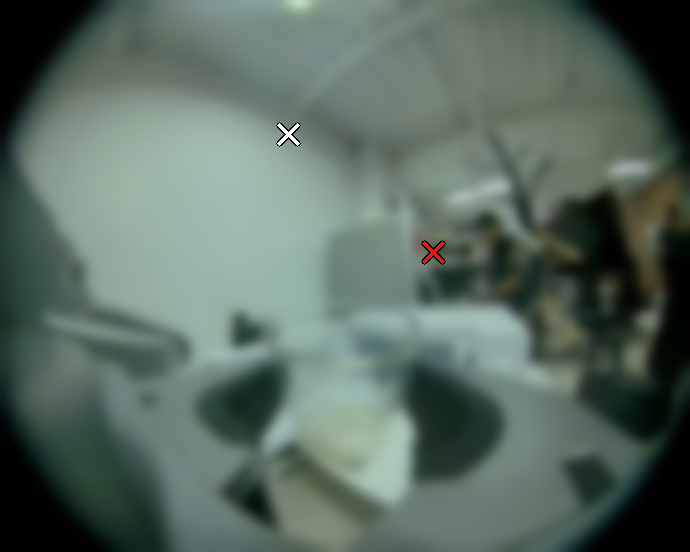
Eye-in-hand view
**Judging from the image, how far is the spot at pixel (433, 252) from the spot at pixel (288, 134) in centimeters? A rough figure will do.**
Approximately 309 cm.

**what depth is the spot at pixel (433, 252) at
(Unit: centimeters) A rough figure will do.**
Approximately 303 cm.

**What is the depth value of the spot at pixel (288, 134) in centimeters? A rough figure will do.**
Approximately 101 cm.

